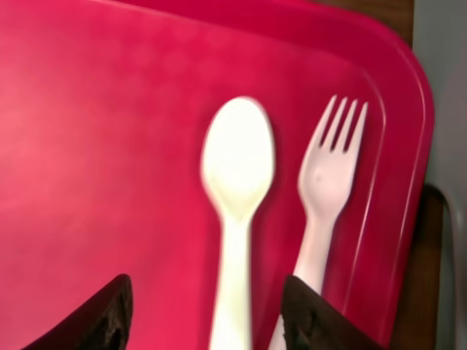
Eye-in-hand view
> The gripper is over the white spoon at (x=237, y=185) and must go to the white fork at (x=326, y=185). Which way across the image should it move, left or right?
right
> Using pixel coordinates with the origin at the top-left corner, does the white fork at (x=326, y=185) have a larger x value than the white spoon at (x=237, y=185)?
yes
